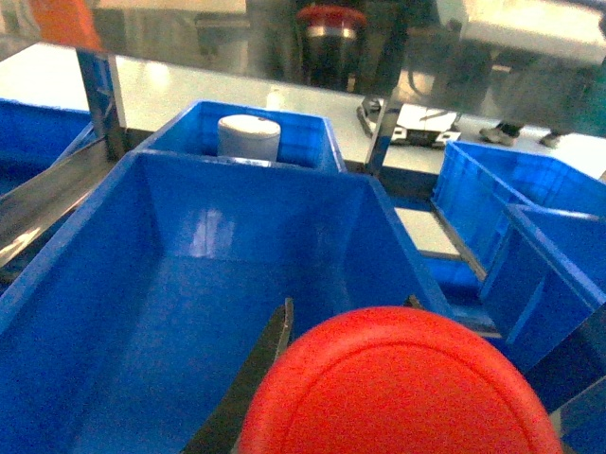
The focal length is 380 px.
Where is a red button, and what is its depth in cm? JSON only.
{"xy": [399, 388], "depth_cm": 7.1}
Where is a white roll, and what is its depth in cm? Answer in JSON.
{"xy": [250, 137], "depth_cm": 83.0}
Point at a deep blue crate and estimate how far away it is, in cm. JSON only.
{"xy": [171, 285], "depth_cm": 55.1}
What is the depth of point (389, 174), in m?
1.023
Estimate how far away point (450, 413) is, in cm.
6.6
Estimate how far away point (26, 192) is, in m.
0.651
